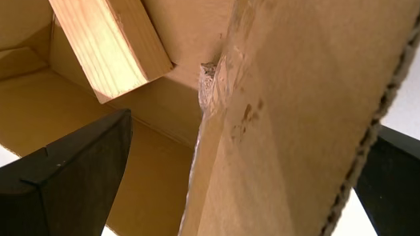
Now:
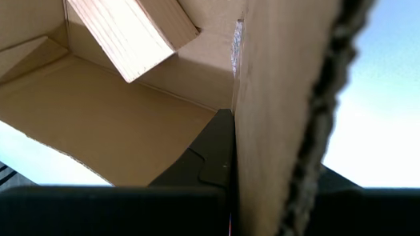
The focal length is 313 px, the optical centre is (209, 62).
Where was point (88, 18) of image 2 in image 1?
[74, 38]
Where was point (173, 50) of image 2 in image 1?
[147, 80]
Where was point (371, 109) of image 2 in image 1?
hidden
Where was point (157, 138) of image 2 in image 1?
hidden
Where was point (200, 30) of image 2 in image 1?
[175, 65]
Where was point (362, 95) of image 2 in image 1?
hidden
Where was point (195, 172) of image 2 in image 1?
on the gripper
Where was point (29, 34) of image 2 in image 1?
[13, 43]
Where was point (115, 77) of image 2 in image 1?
[89, 96]
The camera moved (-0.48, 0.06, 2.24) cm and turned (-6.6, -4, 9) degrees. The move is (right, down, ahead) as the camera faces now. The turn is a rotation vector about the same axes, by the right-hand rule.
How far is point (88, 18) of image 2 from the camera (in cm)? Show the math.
Match in image 1: (74, 38)
Lens distortion: small
With the camera's turn undone = (74, 38) rotated by (6.6, 4, -9) degrees = (93, 22)
Disparity in x = 93 − 88 = 5 px, too small to triangulate
Depth by eye ≈ 23.6 cm
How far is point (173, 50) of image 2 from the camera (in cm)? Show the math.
Match in image 1: (147, 80)
Lens distortion: small
With the camera's turn undone = (147, 80) rotated by (6.6, 4, -9) degrees = (170, 52)
Disparity in x = 170 − 173 = -3 px, too small to triangulate
Depth by eye ≈ 21.1 cm
